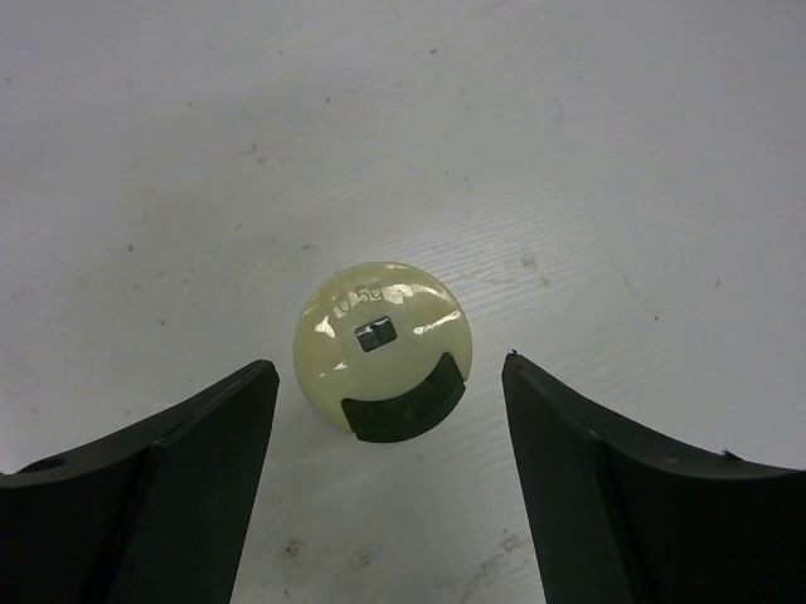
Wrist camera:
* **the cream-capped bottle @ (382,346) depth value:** 12.8 centimetres
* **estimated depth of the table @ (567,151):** 25.1 centimetres
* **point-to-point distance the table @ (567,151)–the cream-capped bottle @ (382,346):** 17.6 centimetres
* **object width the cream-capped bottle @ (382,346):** 4.6 centimetres
